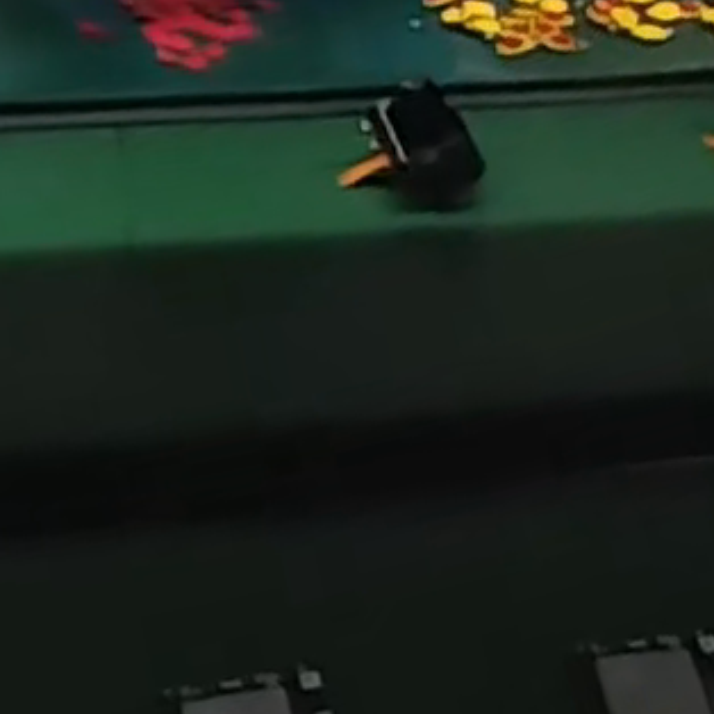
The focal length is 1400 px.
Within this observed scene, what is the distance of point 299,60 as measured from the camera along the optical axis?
0.968m

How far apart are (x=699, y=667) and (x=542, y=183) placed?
38.4 cm

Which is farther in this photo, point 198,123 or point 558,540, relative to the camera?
point 198,123

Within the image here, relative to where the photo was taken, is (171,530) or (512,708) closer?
(512,708)

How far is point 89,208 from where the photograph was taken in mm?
831

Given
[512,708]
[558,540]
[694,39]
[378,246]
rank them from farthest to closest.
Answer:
[694,39]
[378,246]
[558,540]
[512,708]

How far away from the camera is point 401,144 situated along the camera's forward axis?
836 millimetres

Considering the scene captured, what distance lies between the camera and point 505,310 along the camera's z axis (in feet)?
2.876

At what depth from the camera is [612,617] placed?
0.588 meters

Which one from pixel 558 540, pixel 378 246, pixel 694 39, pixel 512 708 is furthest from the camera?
pixel 694 39

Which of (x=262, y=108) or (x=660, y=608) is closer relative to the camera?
(x=660, y=608)

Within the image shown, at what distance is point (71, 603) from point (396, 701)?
171mm

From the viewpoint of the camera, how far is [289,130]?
876 mm

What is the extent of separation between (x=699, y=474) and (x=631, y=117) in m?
0.325

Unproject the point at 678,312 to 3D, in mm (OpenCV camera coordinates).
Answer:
(207, -29, 893)

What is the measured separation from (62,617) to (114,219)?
26.3 centimetres

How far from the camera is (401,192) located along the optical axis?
83.5 cm

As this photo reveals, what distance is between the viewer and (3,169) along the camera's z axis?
0.862 m

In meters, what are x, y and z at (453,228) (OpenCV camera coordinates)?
(0.058, -0.077, 0.849)

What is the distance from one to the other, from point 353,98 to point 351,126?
0.064 feet

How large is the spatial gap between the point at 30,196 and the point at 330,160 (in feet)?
0.569

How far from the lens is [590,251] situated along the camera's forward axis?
34.42 inches

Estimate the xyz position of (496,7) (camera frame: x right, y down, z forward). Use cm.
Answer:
(10.0, -24.5, 100.8)
